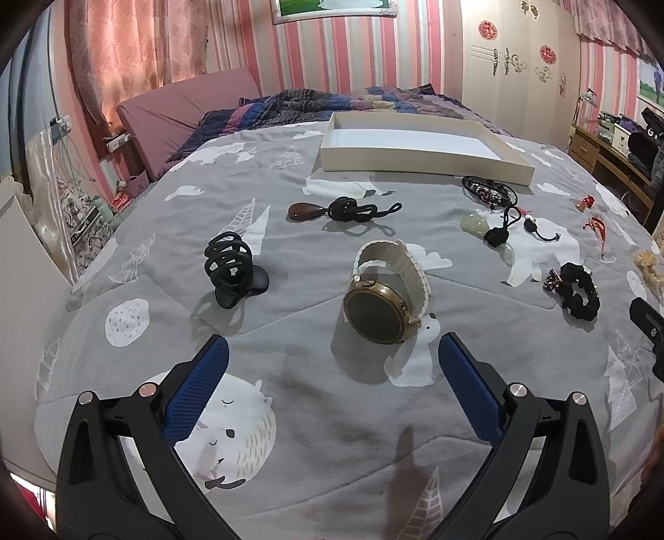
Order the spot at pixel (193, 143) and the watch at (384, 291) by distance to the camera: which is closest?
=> The watch at (384, 291), I think.
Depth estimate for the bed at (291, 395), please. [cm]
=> About 14 centimetres.
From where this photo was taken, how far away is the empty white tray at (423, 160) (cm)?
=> 30 centimetres, roughly.
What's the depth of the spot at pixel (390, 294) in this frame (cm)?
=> 14 centimetres or so.
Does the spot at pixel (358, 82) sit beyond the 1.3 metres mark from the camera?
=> yep
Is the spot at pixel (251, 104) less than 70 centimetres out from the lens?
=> nope
